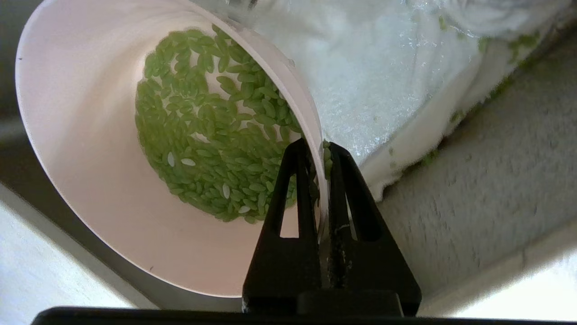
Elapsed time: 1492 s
Between pixel (33, 174) and pixel (438, 254), which is at greater depth?
Answer:
Pixel (33, 174) lies farther out.
Give me the depth of pixel (451, 190). A rough figure will do.
Answer:
It's about 27 cm away.
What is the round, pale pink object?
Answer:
It is a cup or bowl holding small green grains.
Has pixel (414, 119) got more than 19 cm of space between it and the camera?
Answer:
Yep.
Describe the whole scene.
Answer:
A black two-fingered gripper grasps the rim of a pale pink cup or bowl with small green grains at the bottom. Beside it is crumpled white, plastic-like material with some more green bits on it. A grey surface and pale edges surround them.
closer to camera: the bowl at (90, 149) or pixel (480, 192)?
Answer:
The bowl at (90, 149) is nearer the lens.
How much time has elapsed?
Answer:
1492 seconds
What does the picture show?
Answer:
A black gripper holds the rim of a pale pink container with green, rice-like grains inside.
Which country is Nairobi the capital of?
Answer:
Kenya
